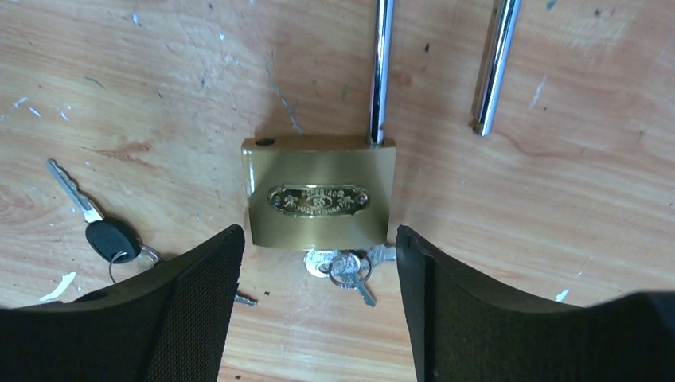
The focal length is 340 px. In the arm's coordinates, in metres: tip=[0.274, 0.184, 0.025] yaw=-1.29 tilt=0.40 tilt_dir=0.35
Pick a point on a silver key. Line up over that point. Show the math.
Silver key: pixel (85, 204)
Spot straight below the gripper: (320, 234)
Offset right in the picture ≈ -0.104 m
Offset up in the picture ≈ 0.010 m
Picture right, in the arm's axes = (cos(yaw), sin(yaw)) = (cos(-1.29), sin(-1.29)) = (0.277, -0.961)
Picture up, in the arm's axes = (-sin(yaw), cos(yaw)) = (0.961, 0.277)
Move = offset right × picture right + offset up × picture up = -0.104 × (0.277, -0.961) + 0.010 × (0.961, 0.277) = (-0.019, 0.103) m
Target = tip + move = (0.274, 0.184) + (-0.019, 0.103) = (0.255, 0.287) m
Distance to move = √((-0.019)² + 0.103²) = 0.105 m
Lined up before moving (within 0.02 m)? 0.105 ≥ 0.02, so no
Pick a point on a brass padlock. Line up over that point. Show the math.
Brass padlock: pixel (319, 178)
Spot straight below the gripper: (320, 234)
Offset right in the picture ≈ 0.001 m
Offset up in the picture ≈ 0.031 m
Picture right, in the arm's axes = (cos(yaw), sin(yaw)) = (cos(-1.29), sin(-1.29)) = (0.277, -0.961)
Picture up, in the arm's axes = (-sin(yaw), cos(yaw)) = (0.961, 0.277)
Move = offset right × picture right + offset up × picture up = 0.001 × (0.277, -0.961) + 0.031 × (0.961, 0.277) = (0.030, 0.008) m
Target = tip + move = (0.274, 0.184) + (0.030, 0.008) = (0.304, 0.192) m
Distance to move = √(0.030² + 0.008²) = 0.031 m
Lined up before moving (within 0.02 m)? 0.031 ≥ 0.02, so no
